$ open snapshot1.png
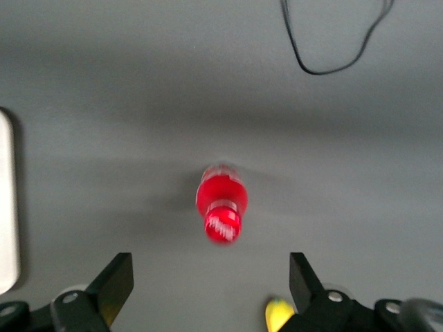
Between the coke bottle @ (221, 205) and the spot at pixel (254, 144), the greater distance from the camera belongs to the spot at pixel (254, 144).
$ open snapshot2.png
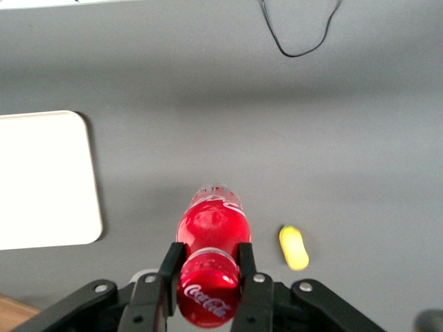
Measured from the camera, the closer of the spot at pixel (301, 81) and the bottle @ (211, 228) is the bottle @ (211, 228).
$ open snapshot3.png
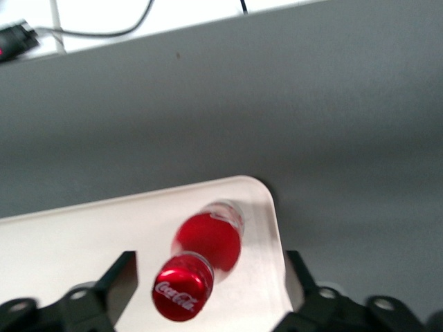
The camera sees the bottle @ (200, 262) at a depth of 146mm.
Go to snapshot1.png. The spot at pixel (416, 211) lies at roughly 391mm from the camera.
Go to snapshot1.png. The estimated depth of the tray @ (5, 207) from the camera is 362mm.
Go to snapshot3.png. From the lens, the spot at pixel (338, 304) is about 92mm away.
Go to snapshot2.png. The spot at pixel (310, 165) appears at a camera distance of 522mm.
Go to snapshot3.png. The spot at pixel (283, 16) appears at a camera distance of 312mm.
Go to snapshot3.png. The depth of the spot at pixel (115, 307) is 114mm.
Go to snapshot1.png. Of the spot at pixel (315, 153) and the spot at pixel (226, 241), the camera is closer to the spot at pixel (226, 241).
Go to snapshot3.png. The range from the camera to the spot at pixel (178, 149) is 313mm.
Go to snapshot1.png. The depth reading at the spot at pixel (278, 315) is 366mm.
